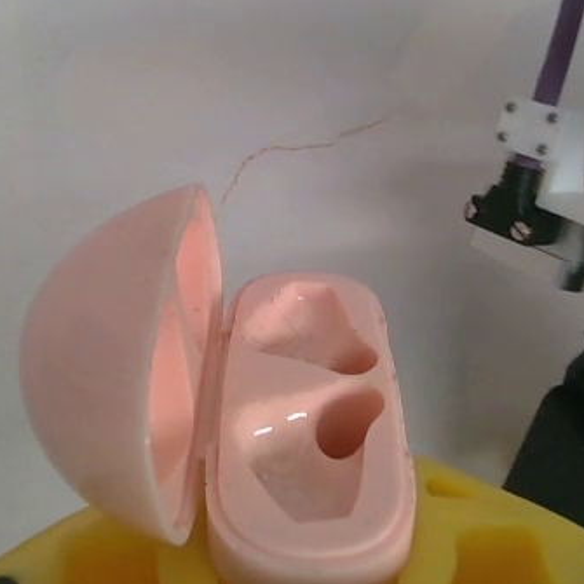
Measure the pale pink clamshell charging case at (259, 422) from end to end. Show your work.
Actual size ≈ 4.4 cm
Edges: (62, 261), (409, 544)
Size in pixels = √((409 - 62)² + (544 - 261)²) = 448 px
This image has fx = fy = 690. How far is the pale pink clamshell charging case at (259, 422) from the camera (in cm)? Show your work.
Distance from the camera = focal length × actual size / size in pixels = 690 × 4.4 / 448 = 6.8 cm
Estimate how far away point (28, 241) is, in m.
0.239
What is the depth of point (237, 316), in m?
0.084
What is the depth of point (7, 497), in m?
0.199
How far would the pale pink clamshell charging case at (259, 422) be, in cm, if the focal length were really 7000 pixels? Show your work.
Distance from the camera = focal length × actual size / size in pixels = 7000 × 4.4 / 448 = 68.8 cm
